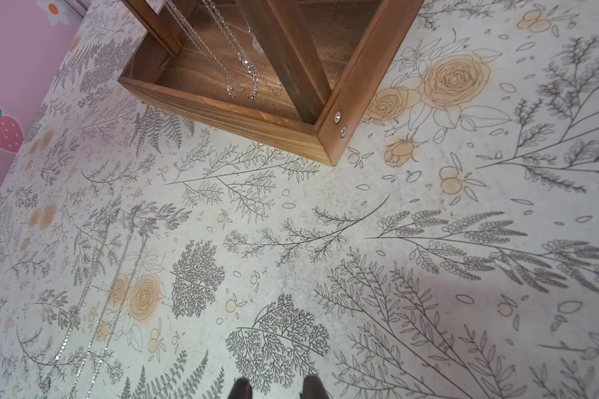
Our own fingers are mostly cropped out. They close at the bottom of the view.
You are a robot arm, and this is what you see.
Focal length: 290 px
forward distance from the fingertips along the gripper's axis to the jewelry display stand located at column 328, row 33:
0.240m
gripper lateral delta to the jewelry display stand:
0.046m to the right
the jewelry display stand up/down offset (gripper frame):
0.123m up
